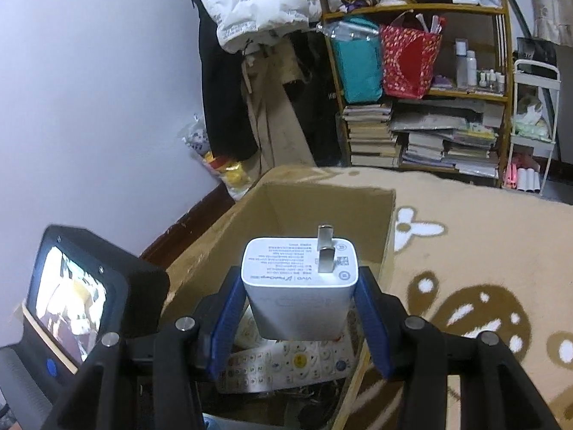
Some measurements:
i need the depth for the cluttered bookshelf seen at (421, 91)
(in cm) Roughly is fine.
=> 77
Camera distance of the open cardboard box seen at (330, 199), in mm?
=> 262
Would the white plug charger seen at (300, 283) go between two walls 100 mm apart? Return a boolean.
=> true
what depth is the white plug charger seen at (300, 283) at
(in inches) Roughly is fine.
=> 4
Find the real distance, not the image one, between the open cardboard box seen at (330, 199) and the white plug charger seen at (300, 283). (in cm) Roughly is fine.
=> 16
